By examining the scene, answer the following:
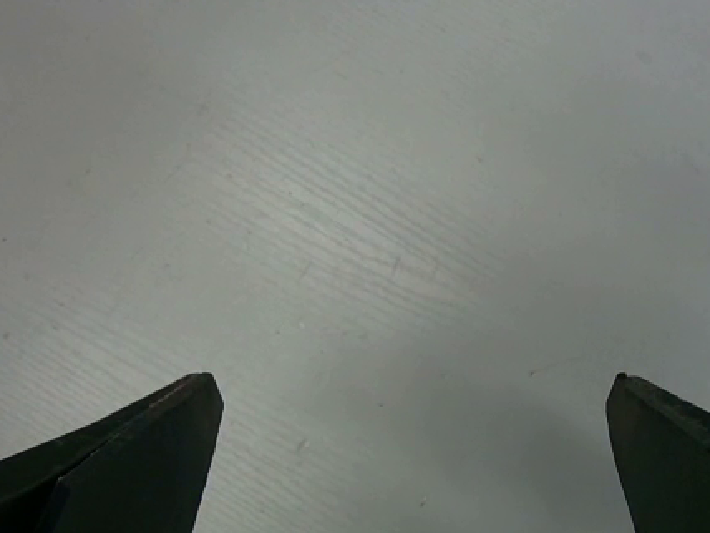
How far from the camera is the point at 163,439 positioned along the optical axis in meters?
0.120

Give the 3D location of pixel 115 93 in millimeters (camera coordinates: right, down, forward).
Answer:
(-98, -71, 280)

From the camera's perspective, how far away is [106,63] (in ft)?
0.923

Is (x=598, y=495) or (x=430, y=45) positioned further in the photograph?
(x=430, y=45)

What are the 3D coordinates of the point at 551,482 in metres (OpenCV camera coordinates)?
(0.079, 0.087, 0.254)

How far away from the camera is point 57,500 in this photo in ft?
0.283

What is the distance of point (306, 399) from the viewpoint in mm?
264

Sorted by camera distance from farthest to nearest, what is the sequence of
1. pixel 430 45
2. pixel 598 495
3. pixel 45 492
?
1. pixel 430 45
2. pixel 598 495
3. pixel 45 492

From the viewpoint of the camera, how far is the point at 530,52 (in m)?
0.270

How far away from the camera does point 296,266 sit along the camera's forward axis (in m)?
0.269

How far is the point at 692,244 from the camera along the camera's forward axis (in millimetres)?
259

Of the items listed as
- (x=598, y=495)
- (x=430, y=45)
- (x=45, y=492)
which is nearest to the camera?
(x=45, y=492)

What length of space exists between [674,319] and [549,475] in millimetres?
82

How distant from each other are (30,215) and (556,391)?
0.226 metres

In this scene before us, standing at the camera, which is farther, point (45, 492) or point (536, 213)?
point (536, 213)

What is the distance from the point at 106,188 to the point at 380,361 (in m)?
0.132

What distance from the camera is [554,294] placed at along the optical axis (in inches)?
10.26

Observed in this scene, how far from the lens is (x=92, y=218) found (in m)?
0.276

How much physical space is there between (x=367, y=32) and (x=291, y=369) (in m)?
0.142

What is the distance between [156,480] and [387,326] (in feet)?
0.509

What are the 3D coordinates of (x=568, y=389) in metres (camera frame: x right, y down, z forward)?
(0.086, 0.050, 0.257)

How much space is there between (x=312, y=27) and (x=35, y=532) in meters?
0.237

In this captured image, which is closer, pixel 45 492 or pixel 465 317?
pixel 45 492
